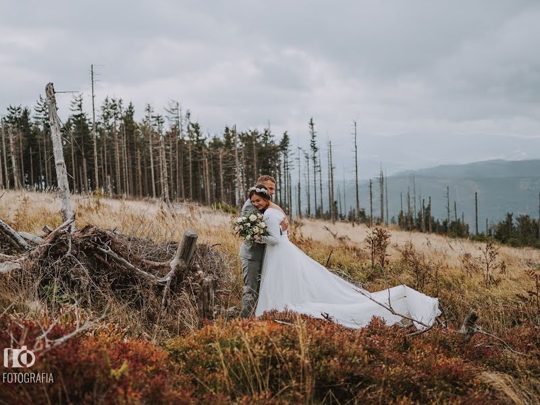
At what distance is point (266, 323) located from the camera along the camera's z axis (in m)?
3.44

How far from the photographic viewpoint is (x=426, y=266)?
9006 mm

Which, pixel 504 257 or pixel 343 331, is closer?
pixel 343 331

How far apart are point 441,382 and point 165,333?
316cm

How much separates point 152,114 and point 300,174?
3317cm

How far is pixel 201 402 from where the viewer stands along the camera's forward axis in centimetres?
251

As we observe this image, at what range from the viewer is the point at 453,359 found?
351 centimetres

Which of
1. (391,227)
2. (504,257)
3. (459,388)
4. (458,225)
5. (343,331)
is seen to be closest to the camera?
(459,388)

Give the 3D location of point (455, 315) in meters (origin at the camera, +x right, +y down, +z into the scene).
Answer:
(3.55, 2.17, 7.06)

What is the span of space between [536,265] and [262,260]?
1266 cm

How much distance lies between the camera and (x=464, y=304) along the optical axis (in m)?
7.40

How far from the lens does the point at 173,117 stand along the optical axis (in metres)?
44.7

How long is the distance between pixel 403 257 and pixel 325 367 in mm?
8536

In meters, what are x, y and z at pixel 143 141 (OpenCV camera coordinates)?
(-17.37, -8.37, 49.93)

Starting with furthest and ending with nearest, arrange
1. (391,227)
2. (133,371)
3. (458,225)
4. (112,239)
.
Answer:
(458,225)
(391,227)
(112,239)
(133,371)

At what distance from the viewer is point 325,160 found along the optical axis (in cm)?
5936

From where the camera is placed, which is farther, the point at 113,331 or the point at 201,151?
the point at 201,151

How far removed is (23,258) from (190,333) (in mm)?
2862

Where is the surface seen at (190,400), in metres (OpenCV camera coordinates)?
(-0.53, 1.32, 2.42)

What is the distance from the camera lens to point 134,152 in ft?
169

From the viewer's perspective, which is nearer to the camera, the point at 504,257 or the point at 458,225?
the point at 504,257

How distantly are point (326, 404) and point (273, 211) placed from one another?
3.61 m

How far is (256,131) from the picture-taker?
47483 millimetres
